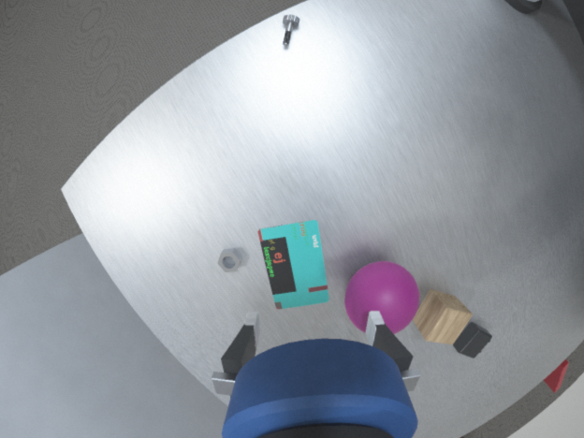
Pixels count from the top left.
- Measure the card located at [295, 264] to the bolt located at [290, 24], straight line. In centimeters, please. Just the number.
= 21.4
- Give me the range from the camera to the card located at [295, 264]. In centimeters, please. Just the number.
= 23.9
- Which is the more faraway one, the surface at [520, 383] or the ball located at [382, 295]?
= surface at [520, 383]
- What's the range from the camera to the nut located at [226, 265], in centimeters? Just the number.
= 23.5
- does the charger located at [472, 340] sit further than 50 cm away from the lens
= No
- distance camera the block located at [441, 317]
In centimeters, please. Just the number.
= 21.0
